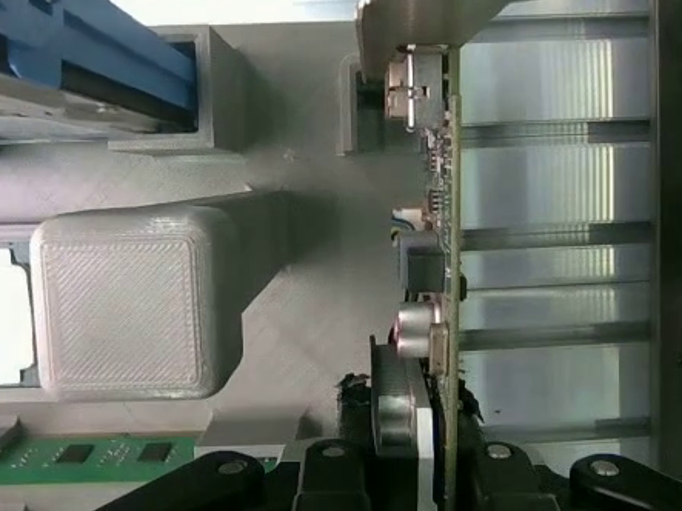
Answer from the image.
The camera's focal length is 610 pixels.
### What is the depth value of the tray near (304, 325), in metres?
Looks like 0.23 m.

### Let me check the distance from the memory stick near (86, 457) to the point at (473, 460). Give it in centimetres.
I'd say 17 cm.

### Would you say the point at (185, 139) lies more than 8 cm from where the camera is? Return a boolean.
True

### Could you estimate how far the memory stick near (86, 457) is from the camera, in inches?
The camera is 9 in from the memory stick near (86, 457).

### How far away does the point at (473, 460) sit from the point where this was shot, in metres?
The camera is 0.11 m from the point at (473, 460).

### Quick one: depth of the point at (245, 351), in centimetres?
Estimated at 24 cm.

